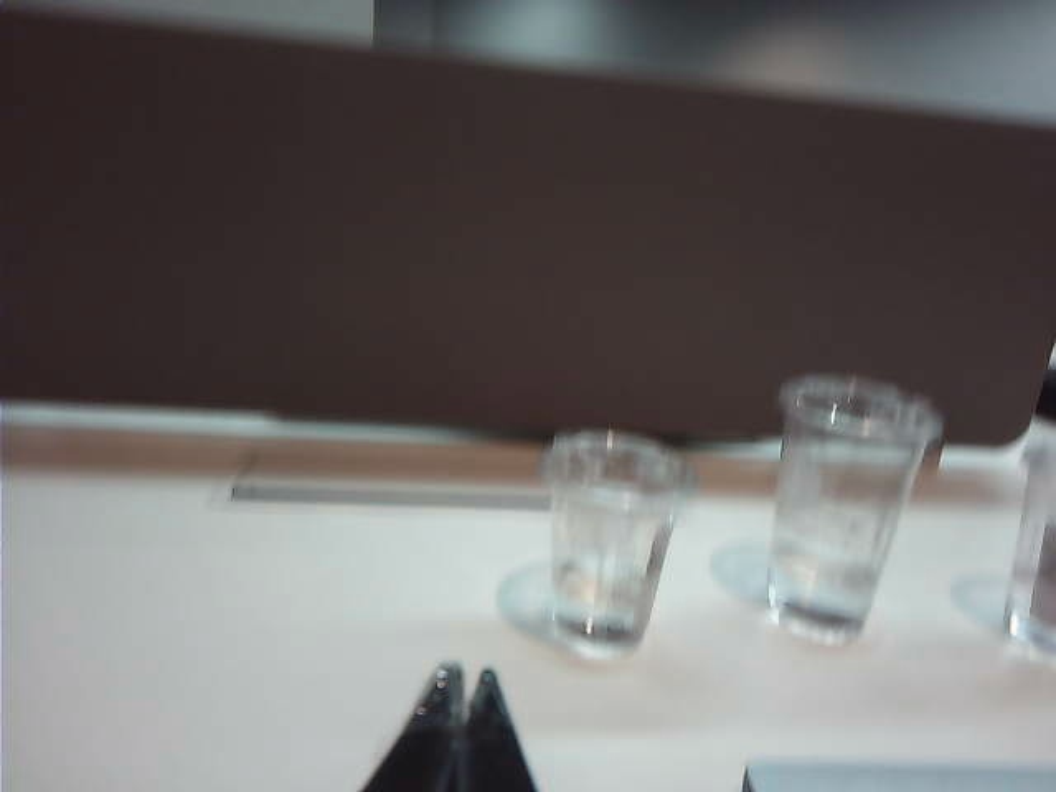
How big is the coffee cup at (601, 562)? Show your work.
True span ≈ 13.2 cm
Opposite edges: (592, 643), (618, 433)
Span in pixels = √((618 − 592)² + (643 − 433)²) = 212 px
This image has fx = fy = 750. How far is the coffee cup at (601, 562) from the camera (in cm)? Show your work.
Depth = focal length × true span ÷ span in pixels = 750 × 13.2 ÷ 212 = 46.7 cm
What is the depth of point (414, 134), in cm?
67.5
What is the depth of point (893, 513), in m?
0.48
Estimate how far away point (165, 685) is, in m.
0.41
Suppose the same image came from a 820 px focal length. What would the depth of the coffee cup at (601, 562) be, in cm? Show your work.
Depth = focal length × true span ÷ span in pixels = 820 × 13.2 ÷ 212 = 51.1 cm
